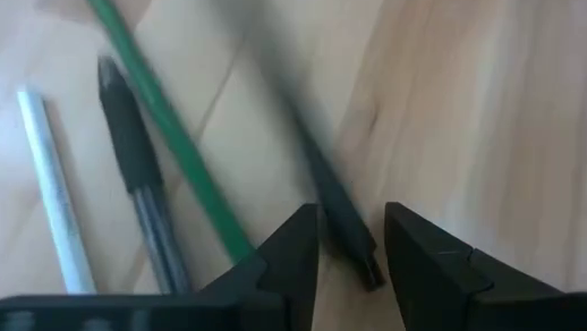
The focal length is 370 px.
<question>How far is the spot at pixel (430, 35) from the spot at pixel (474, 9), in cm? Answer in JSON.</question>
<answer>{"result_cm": 2.1}</answer>
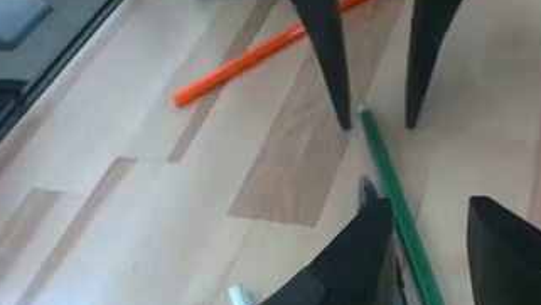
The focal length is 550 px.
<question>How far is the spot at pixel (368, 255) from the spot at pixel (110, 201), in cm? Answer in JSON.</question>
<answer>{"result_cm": 24.3}</answer>
